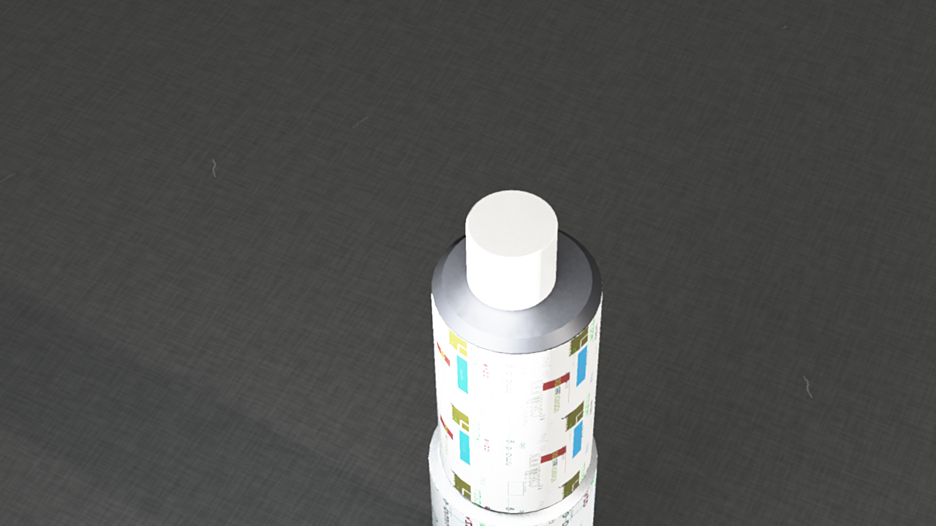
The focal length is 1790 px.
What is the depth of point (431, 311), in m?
1.063
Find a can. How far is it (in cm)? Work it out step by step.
Pixel: (517, 383)
Endpoints: (436, 376), (597, 368)
Size in pixels = √((597 - 436)² + (376 - 368)²) = 161 px
Physical size ≈ 6.4 cm
Depth = focal length × physical size / size in pixels = 1790 × 6.4 / 161 = 71.2 cm
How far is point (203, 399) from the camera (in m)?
1.024
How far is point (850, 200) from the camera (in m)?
1.114
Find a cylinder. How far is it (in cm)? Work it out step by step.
Pixel: (511, 249)
Endpoints: (511, 191), (511, 309)
Size in pixels = 309 - 191 = 118 px
Physical size ≈ 4.5 cm
Depth = focal length × physical size / size in pixels = 1790 × 4.5 / 118 = 68.3 cm
